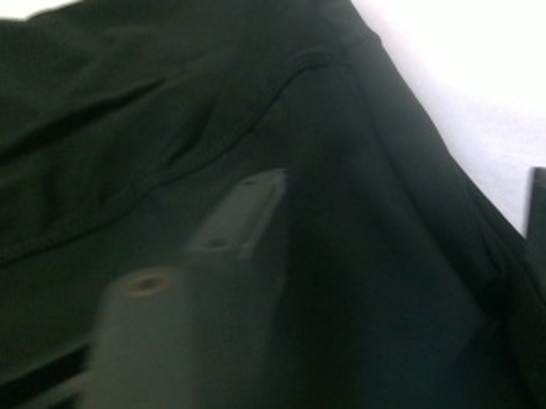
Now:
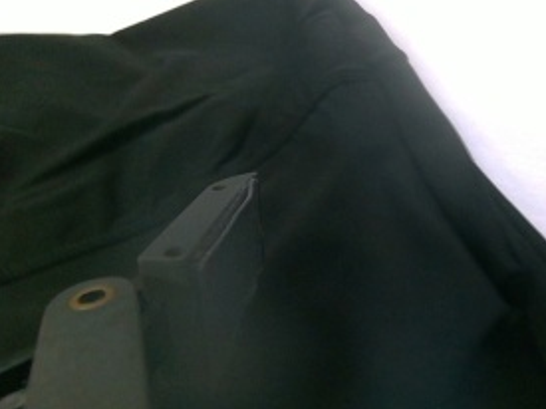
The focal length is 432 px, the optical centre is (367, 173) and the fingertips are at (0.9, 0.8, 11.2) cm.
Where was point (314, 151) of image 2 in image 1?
[278, 144]
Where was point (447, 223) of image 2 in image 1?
[422, 225]
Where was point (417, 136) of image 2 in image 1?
[392, 126]
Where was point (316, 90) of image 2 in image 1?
[281, 75]
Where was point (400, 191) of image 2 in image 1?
[372, 187]
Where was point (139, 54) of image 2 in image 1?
[91, 33]
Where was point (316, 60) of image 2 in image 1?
[283, 41]
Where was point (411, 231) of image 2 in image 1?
[384, 231]
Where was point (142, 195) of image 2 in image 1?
[87, 193]
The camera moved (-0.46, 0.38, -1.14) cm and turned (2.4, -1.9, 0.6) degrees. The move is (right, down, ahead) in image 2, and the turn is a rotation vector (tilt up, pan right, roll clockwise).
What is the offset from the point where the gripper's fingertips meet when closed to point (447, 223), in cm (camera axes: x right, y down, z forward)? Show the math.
In image 1: (422, 225)
Lens distortion: small
Without the rotation = (422, 225) rotated by (-2.4, 1.9, -0.6) degrees = (438, 243)
Shift in y = 243 − 223 = 20 px
Pixels from centre = 243 − 173 = 70 px
Depth = (focal length × move down − pixels from centre × move ahead) / shift = (432 × 0.38 − 70 × (-1.14)) / 20 = (164.16 − (-79.8)) / 20 = 243.96 / 20 = 12.2 cm
Right of the camera = (x − centre x) × depth / focal length = (447 − 367) × 12.2 / 432 = 2.3 cm
Down from the camera = (y − centre y) × depth / focal length = (223 − 173) × 12.2 / 432 = 1.4 cm
From the fingertips = (right, down, depth) − fingertips = (2.3, 1.4, 12.2) − (0.9, 0.8, 11.2) = (1.4, 0.6, 1.0) cm
Is that point where the fingertips would close? maybe
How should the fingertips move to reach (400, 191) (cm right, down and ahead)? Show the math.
In image 1: (372, 187)
Lens distortion: small
Without the rotation = (372, 187) rotated by (-2.4, 1.9, -0.6) degrees = (387, 205)
Shift in y = 205 − 191 = 14 px
Pixels from centre = 205 − 173 = 32 px
Depth = (focal length × move down − pixels from centre × move ahead) / shift = (432 × 0.38 − 32 × (-1.14)) / 14 = (164.16 − (-36.48)) / 14 = 200.64 / 14 = 14.3 cm
Right of the camera = (x − centre x) × depth / focal length = (400 − 367) × 14.3 / 432 = 1.1 cm
Down from the camera = (y − centre y) × depth / focal length = (191 − 173) × 14.3 / 432 = 0.6 cm
From the fingertips = (right, down, depth) − fingertips = (1.1, 0.6, 14.3) − (0.9, 0.8, 11.2) = (0.2, -0.2, 3.1) cm
Is that point where the fingertips would close? no
